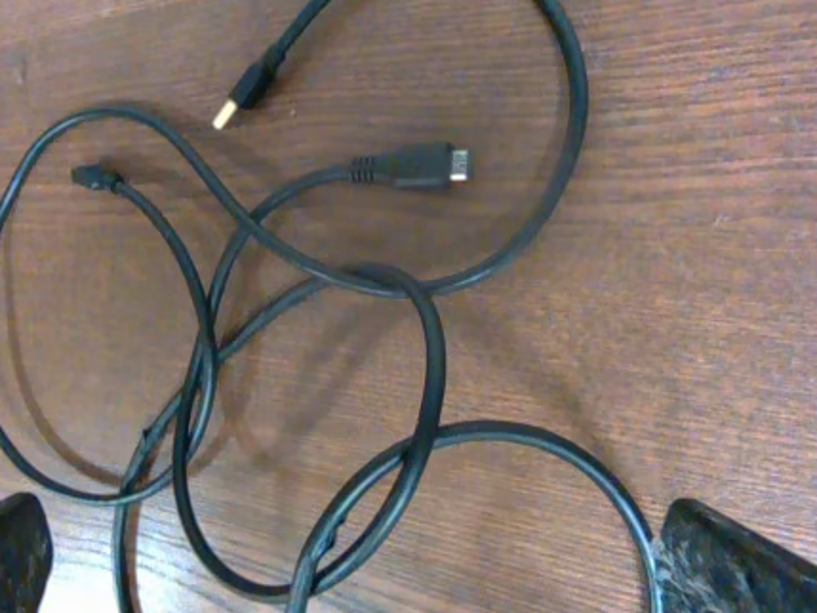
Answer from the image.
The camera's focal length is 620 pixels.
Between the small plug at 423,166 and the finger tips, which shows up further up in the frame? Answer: the small plug at 423,166
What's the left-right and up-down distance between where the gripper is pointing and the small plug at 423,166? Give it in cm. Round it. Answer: right 2cm, up 3cm
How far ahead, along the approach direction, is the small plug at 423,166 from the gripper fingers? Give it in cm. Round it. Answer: 14cm
